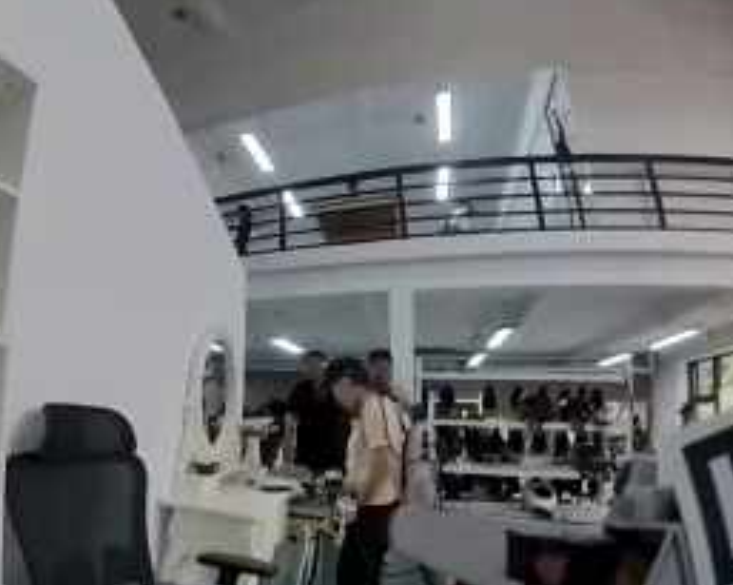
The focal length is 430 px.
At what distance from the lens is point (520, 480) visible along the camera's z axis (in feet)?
14.254

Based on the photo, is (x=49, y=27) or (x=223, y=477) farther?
(x=223, y=477)

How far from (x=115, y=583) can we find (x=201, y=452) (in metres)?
0.906

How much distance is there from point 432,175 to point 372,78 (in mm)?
1361

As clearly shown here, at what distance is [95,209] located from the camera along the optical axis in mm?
1252

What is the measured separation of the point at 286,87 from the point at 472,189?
7.933 ft

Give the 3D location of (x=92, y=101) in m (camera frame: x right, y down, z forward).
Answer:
(-0.891, -0.738, 1.296)

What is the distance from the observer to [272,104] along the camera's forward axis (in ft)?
17.041

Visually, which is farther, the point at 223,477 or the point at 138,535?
the point at 223,477

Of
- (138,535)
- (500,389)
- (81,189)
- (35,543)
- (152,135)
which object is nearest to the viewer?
(35,543)

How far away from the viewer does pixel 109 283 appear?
1.293 metres

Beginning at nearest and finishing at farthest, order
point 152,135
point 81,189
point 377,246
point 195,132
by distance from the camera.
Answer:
point 81,189
point 152,135
point 377,246
point 195,132

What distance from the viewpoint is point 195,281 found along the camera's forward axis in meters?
1.987

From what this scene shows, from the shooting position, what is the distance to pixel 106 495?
3.248ft

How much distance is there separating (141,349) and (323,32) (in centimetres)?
493.0

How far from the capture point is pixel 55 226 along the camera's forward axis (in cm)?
104.2

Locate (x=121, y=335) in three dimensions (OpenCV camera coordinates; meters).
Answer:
(-0.831, 0.132, 1.327)

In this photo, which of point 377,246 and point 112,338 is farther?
point 377,246

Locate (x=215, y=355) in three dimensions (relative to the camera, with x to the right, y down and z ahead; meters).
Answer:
(-0.761, 0.318, 2.143)

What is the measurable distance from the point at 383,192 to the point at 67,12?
146.24 inches

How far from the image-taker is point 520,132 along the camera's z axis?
653.2 centimetres

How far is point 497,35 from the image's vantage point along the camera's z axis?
5.173 m

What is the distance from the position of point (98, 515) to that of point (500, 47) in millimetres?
5985
